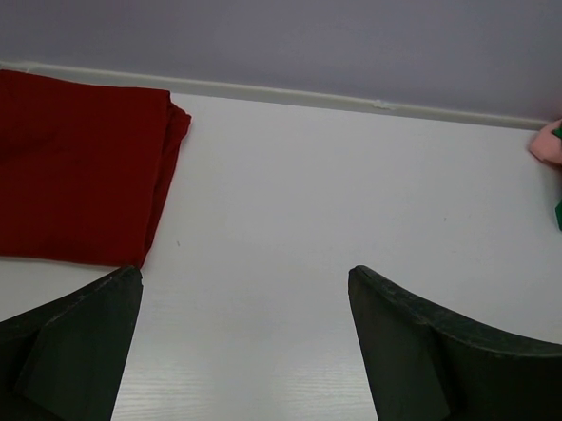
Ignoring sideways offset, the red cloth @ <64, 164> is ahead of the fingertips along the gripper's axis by 239mm.
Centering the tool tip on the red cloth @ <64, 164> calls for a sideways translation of 213mm to the left.
